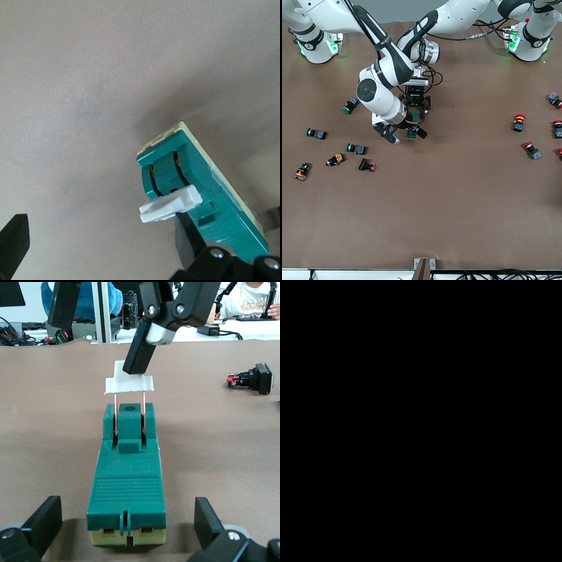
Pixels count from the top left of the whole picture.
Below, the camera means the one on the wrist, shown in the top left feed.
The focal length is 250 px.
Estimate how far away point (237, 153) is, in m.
0.20
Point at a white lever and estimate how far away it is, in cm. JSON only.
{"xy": [169, 205], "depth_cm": 15.4}
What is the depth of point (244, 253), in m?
0.19
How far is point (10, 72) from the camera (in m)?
0.23
